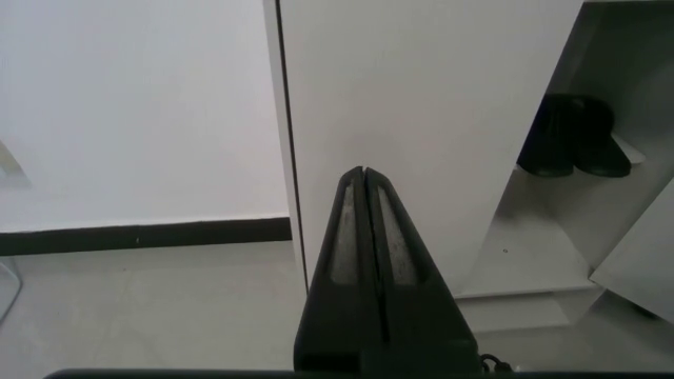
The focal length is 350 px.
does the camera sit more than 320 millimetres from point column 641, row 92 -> yes
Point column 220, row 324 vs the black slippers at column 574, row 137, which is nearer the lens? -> the black slippers at column 574, row 137
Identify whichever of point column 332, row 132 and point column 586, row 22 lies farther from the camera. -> point column 586, row 22
